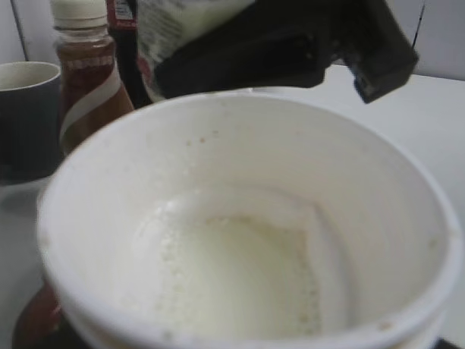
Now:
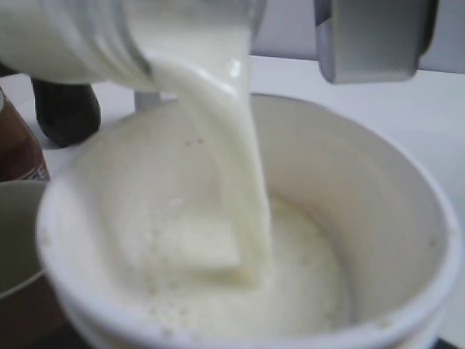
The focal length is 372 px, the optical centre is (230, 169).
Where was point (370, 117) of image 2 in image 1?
[428, 123]
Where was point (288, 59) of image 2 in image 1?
[343, 66]
